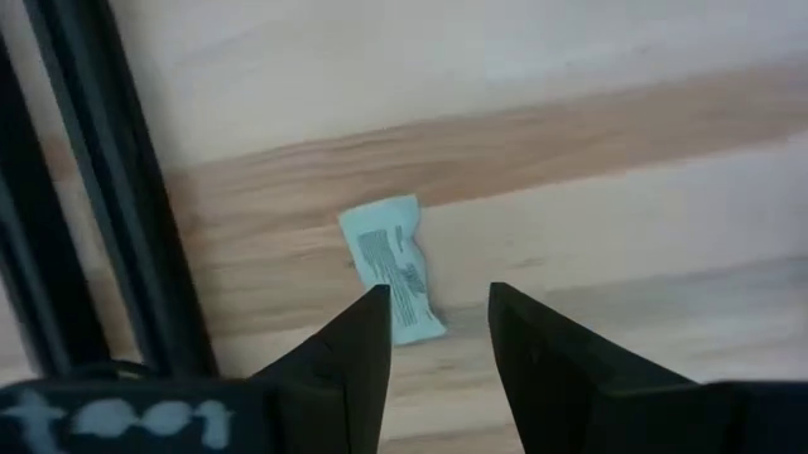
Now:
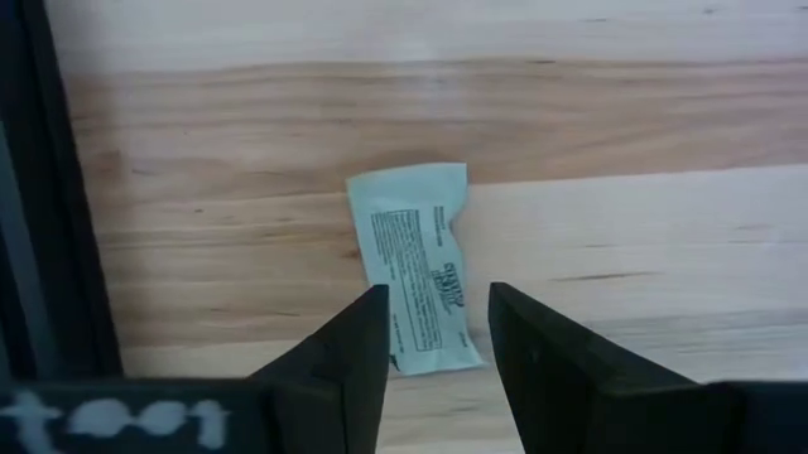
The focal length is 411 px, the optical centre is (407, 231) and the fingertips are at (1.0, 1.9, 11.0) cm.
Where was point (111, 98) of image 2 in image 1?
[193, 180]
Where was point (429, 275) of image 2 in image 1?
[399, 272]
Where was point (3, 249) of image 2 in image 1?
[141, 282]
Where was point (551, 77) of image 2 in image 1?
[470, 127]
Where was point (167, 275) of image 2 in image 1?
[234, 289]
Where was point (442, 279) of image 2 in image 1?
[407, 274]
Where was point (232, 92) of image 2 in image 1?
[265, 166]
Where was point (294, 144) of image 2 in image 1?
[305, 195]
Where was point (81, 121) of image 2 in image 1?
[175, 198]
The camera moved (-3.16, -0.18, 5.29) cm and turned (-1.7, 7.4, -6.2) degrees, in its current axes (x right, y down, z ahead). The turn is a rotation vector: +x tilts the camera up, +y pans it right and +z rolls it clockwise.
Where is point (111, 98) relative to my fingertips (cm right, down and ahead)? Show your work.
In image 1: (193, 180)
Lens distortion: small
Without the rotation = (193, 180) rotated by (1.7, -7.4, 6.2) degrees = (127, 135)
Disparity in y = 135 - 98 = 37 px
Pixels from centre = 135 - 231 = -96 px
Depth = (focal length × move down - pixels from centre × move ahead) / disparity = (411 × (-0.18) - (-96) × 5.29) / 37 = (-73.98 - (-507.84)) / 37 = 433.86 / 37 = 11.7 cm
Right of the camera ≈ -8.6 cm
Down from the camera ≈ -3.9 cm
Offset = (right, down, depth) - fingertips = (-8.6, -3.9, 11.7) - (1.0, 1.9, 11.0) = (-9.6, -5.8, 0.7) cm
Would the fingertips close on that exact spot? no
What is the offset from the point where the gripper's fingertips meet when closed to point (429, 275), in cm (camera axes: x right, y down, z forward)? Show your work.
In image 1: (399, 272)
Lens distortion: small
Without the rotation = (399, 272) rotated by (1.7, -7.4, 6.2) degrees = (342, 256)
Disparity in x = 342 - 429 = -87 px
Pixels from centre = 342 - 407 = -65 px
Depth = (focal length × move right - pixels from centre × move ahead) / disparity = (411 × (-3.16) - (-65) × 5.29) / (-87) = (-1298.76 - (-343.85)) / (-87) = -954.91 / (-87) = 11.0 cm
Right of the camera = (x - centre x) × depth / focal length = (429 - 407) × 11.0 / 411 = 0.6 cm
Down from the camera = (y - centre y) × depth / focal length = (275 - 231) × 11.0 / 411 = 1.2 cm
Offset = (right, down, depth) - fingertips = (0.6, 1.2, 11.0) - (1.0, 1.9, 11.0) = (-0.4, -0.7, 0.0) cm
Would the fingertips close on that exact spot? yes
